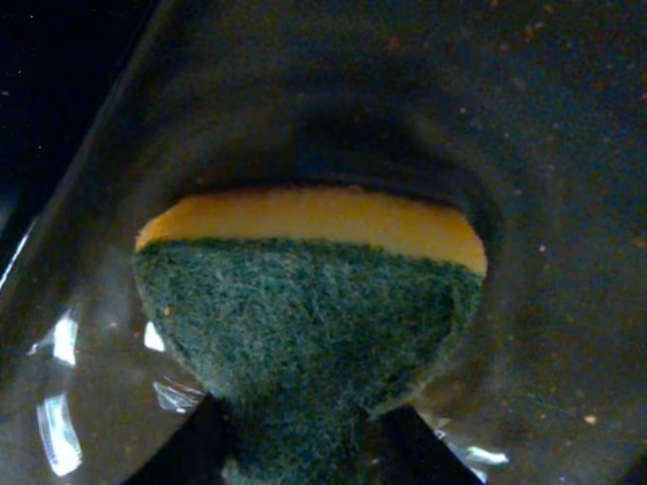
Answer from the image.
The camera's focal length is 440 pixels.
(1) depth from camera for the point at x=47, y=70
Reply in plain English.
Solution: Its depth is about 75 mm.
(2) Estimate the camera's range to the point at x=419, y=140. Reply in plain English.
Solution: Depth: 87 mm.
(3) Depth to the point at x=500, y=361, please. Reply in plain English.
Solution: Estimated at 97 mm.
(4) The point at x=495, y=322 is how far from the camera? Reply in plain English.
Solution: Maybe 95 mm.
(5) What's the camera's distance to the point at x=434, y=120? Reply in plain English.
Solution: Maybe 87 mm.
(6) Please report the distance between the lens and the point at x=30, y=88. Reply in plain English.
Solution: The point at x=30, y=88 sits about 75 mm away.
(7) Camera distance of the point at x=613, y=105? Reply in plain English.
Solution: Estimated at 86 mm.
